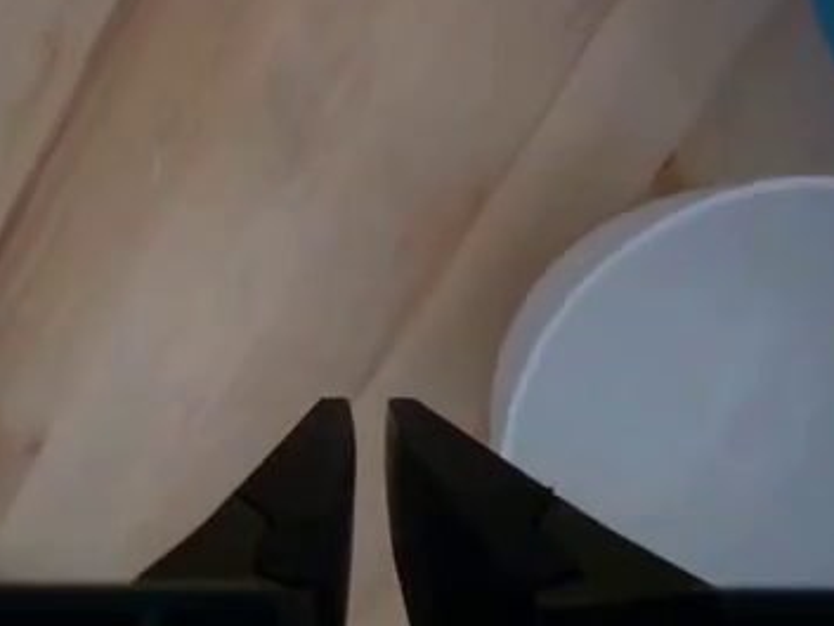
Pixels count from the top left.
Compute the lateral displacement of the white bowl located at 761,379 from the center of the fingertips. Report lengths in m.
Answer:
0.162 m to the right or so.
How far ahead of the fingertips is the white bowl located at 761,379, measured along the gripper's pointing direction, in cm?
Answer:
About 16.5 cm along the axis.
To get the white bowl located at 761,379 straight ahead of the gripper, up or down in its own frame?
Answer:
Shift down.
